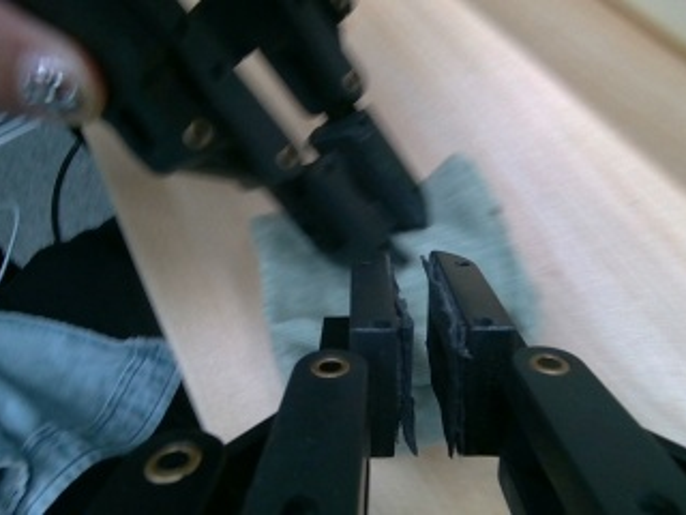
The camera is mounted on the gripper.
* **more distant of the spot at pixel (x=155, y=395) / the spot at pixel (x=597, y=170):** spot at pixel (x=155, y=395)
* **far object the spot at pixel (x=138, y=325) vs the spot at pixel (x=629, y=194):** spot at pixel (x=138, y=325)
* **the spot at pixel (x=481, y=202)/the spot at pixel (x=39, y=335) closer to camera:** spot at pixel (x=481, y=202)
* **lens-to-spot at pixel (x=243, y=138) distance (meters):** 0.099
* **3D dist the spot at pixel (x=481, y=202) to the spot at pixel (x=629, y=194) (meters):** 0.051
